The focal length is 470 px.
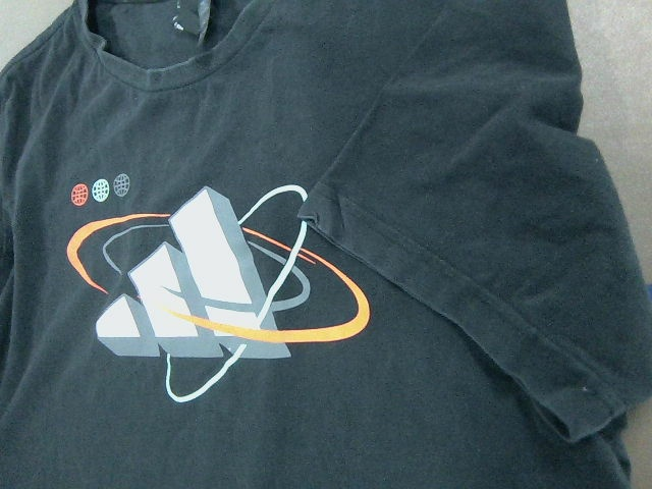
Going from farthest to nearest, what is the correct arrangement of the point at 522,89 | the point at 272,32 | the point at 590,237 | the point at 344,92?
1. the point at 272,32
2. the point at 344,92
3. the point at 522,89
4. the point at 590,237

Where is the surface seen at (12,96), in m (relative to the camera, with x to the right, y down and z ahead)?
(-0.277, -0.129, 0.412)

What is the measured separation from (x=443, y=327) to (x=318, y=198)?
0.334 feet

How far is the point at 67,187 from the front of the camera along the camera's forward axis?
14.83 inches

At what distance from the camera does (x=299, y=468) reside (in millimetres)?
269

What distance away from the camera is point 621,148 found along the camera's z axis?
0.223 m

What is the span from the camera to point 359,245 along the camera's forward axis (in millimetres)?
266

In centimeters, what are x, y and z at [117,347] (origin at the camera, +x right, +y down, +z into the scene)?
(-15.1, 7.6, 34.0)

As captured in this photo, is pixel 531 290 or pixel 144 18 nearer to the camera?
pixel 531 290

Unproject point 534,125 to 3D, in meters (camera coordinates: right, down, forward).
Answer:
(0.095, -0.054, 0.217)

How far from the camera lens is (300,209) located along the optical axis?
0.282 m

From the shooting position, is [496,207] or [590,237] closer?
[590,237]

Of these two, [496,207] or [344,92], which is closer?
[496,207]

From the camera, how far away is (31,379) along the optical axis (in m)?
0.371

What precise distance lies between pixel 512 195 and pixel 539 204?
1.3 cm

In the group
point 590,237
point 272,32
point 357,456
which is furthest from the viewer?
point 272,32

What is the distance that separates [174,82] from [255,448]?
25.1cm

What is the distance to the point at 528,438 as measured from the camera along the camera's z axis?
0.225m

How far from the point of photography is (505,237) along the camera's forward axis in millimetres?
226

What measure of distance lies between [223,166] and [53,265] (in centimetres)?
17.5

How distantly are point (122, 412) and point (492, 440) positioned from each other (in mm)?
247

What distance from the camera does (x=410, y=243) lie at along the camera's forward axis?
9.92 inches

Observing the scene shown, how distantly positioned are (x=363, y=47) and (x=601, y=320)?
0.195 meters
